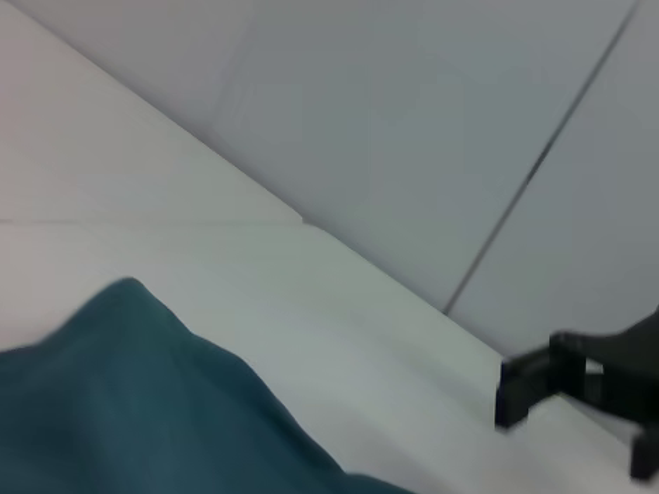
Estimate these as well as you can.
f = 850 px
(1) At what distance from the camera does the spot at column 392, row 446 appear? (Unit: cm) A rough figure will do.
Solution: 59 centimetres
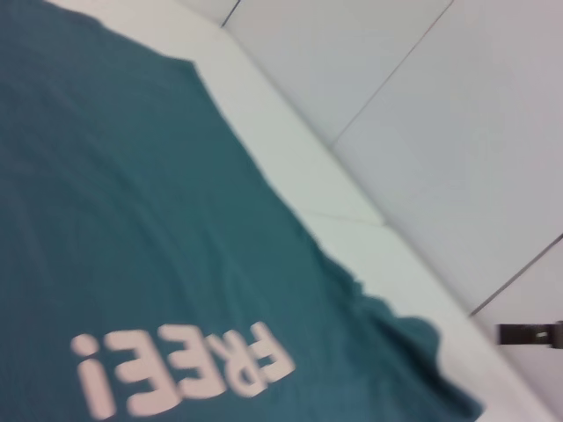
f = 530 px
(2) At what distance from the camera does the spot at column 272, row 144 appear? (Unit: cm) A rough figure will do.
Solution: 79 centimetres
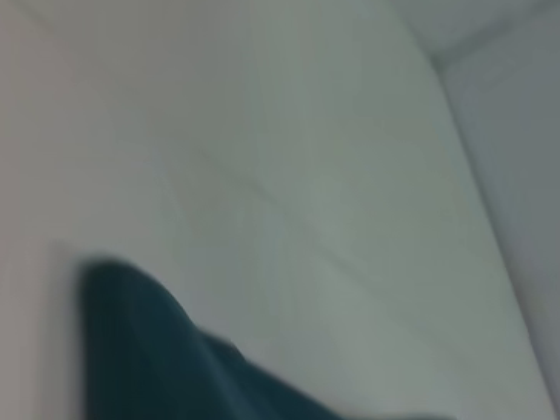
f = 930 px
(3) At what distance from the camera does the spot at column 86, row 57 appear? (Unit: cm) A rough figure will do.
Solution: 44 centimetres
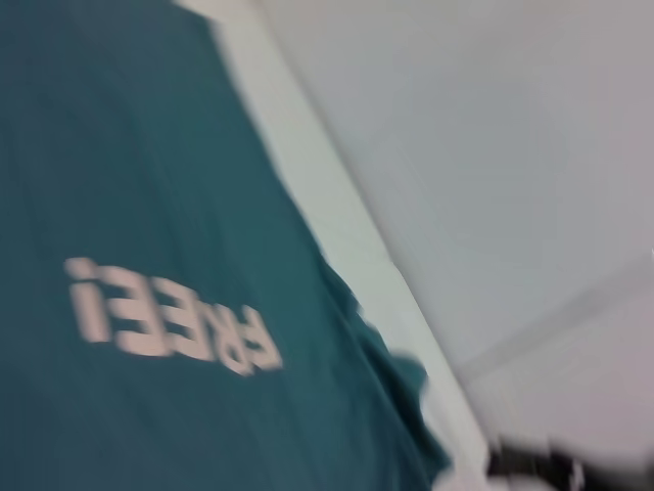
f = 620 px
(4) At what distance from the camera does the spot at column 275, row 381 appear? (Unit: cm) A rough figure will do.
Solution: 44 centimetres
